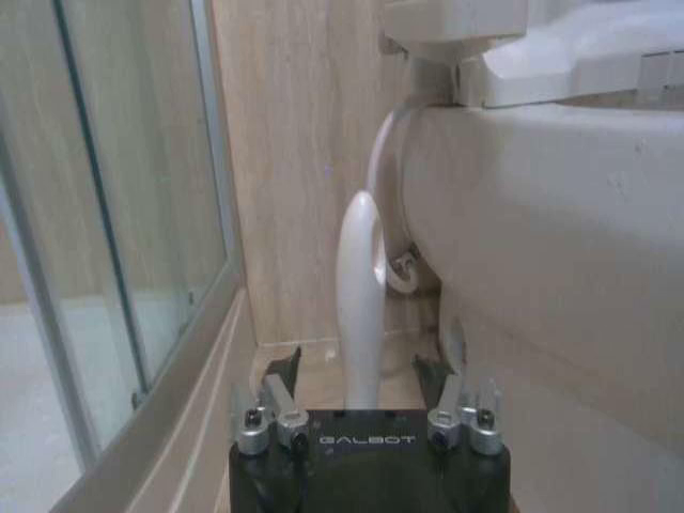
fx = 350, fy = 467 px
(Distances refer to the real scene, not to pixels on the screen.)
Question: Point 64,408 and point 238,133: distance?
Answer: 17.8 inches

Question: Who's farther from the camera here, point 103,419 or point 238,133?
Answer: point 238,133

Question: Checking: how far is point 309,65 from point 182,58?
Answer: 8.6 inches

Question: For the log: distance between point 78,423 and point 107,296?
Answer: 3.9 inches

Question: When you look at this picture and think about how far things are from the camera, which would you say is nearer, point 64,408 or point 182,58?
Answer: point 64,408

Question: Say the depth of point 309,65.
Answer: 25.5 inches

